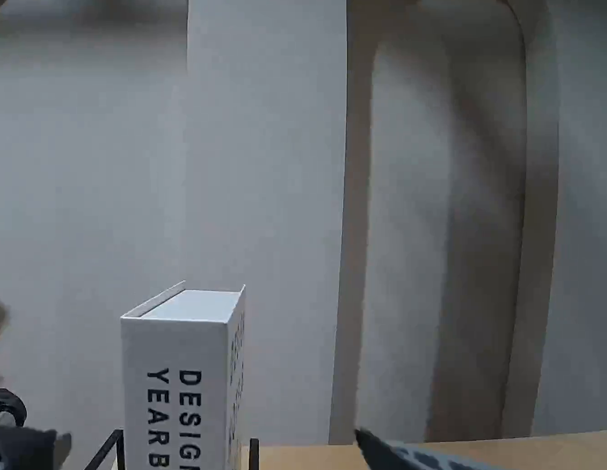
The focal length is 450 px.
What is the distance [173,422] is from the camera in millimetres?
174

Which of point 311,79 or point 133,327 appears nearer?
point 133,327

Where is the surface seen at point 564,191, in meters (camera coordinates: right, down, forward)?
(0.917, -0.164, 1.626)

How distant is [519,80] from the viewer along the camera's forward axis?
1817mm

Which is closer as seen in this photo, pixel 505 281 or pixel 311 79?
pixel 311 79

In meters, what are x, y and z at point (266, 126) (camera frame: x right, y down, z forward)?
(-0.107, -0.337, 1.407)

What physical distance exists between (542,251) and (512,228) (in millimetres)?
163

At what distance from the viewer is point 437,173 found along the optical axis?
1.734 metres

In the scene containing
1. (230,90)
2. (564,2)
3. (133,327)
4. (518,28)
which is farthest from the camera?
(518,28)

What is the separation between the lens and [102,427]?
1436 mm

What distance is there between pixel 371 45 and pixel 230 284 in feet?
3.296

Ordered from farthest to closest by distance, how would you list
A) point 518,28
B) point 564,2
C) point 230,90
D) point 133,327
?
1. point 518,28
2. point 564,2
3. point 230,90
4. point 133,327

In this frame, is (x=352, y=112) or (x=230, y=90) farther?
(x=352, y=112)

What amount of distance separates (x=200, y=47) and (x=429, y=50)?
858 mm

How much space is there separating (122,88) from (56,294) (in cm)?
75.3

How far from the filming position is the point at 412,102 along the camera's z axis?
1.718m

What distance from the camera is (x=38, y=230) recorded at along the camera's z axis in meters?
1.409

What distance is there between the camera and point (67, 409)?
141.0 centimetres

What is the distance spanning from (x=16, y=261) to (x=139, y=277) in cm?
44.3

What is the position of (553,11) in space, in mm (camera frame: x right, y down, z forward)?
(916, -821, 1645)

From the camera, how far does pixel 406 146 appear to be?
5.608ft

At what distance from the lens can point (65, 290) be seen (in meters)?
1.424

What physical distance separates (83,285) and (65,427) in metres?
0.546
